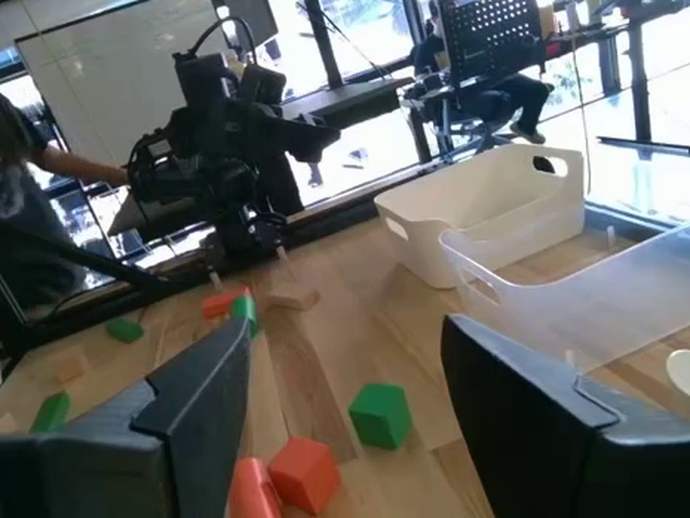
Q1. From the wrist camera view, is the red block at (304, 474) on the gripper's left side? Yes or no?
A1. yes

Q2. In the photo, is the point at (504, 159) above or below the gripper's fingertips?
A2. In the photo, the point at (504, 159) is above the gripper's fingertips.

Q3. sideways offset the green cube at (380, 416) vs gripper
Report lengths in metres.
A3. It's 0.039 m to the right.

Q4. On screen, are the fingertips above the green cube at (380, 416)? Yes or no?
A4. Yes.

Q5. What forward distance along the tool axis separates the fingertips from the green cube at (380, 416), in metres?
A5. 0.162 m or so.

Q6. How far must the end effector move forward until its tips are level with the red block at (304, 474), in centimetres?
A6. 12.9 cm from the fingertips.

